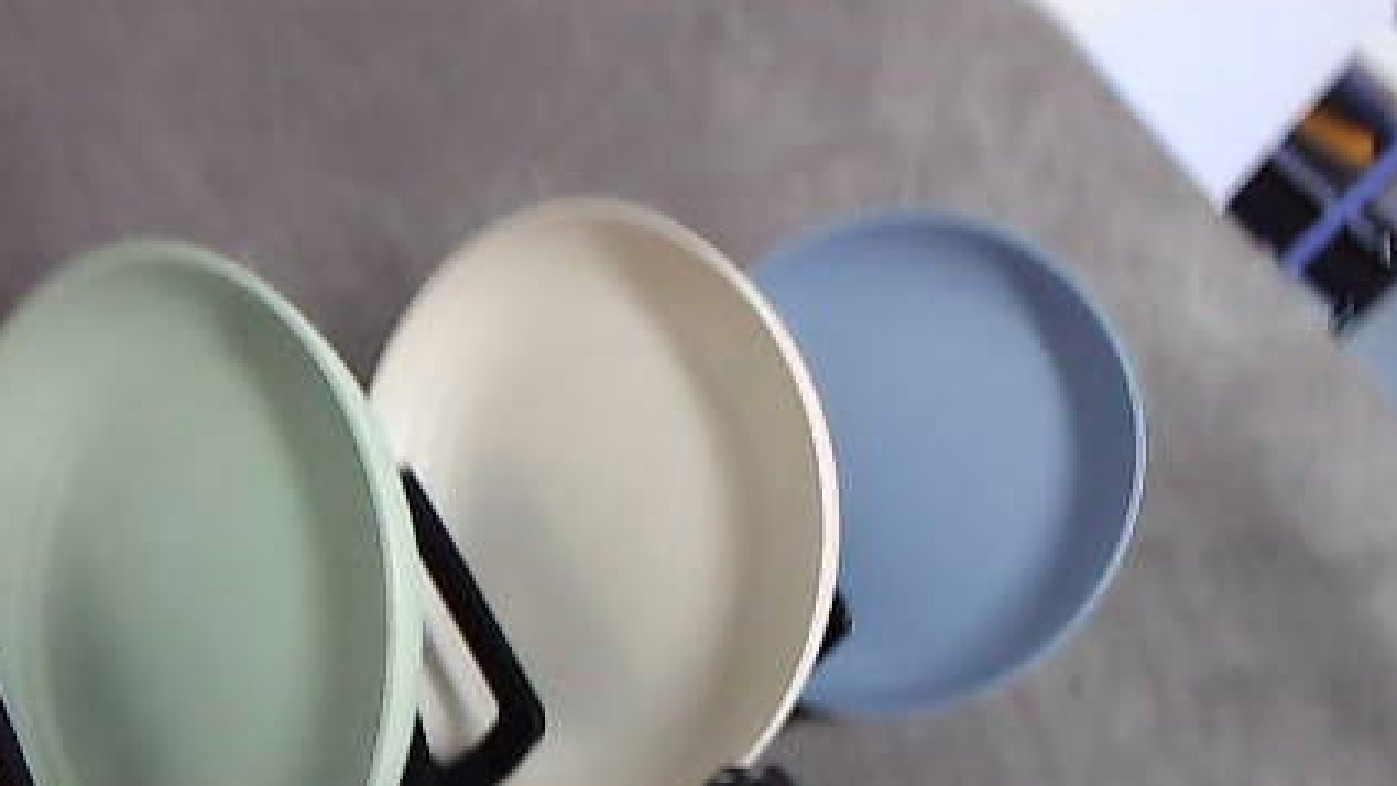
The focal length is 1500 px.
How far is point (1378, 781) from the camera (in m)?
0.75
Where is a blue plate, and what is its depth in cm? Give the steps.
Location: (975, 381)
Endpoints: (934, 214), (990, 689)
Span in the image = sqrt((990 - 934)^2 + (689 - 214)^2) = 478 px
Actual span ≈ 18.4 cm
Distance = focal length * actual span / span in the image = 1500 * 18.4 / 478 = 57.7 cm
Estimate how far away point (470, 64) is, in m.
0.78
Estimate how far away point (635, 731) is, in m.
0.47
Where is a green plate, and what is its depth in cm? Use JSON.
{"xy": [170, 530], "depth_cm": 40.8}
